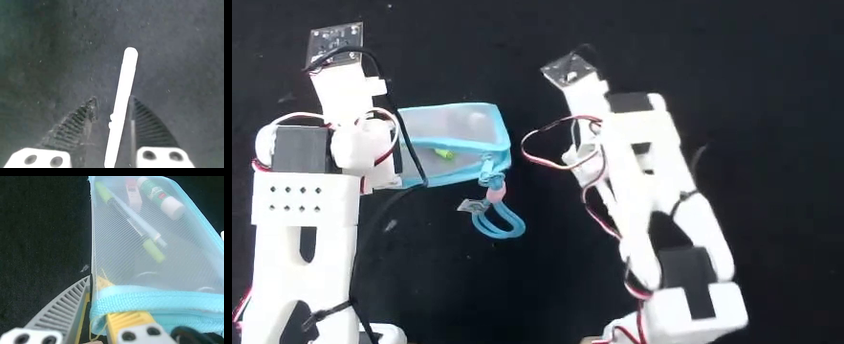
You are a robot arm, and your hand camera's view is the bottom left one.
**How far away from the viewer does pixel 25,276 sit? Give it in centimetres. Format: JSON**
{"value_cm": 24.7}

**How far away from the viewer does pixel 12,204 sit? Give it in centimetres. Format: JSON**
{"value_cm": 22.8}

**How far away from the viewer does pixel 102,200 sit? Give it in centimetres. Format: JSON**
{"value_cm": 22.0}

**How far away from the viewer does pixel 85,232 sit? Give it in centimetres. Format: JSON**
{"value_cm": 24.1}

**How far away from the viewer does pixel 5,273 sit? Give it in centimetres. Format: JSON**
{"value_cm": 24.5}

